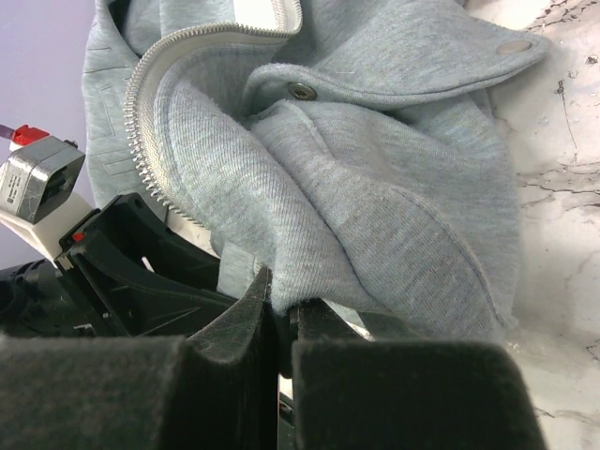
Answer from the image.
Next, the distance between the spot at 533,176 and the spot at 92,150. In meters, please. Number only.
0.403

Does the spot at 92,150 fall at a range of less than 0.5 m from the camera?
yes

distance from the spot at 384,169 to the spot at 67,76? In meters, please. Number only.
0.715

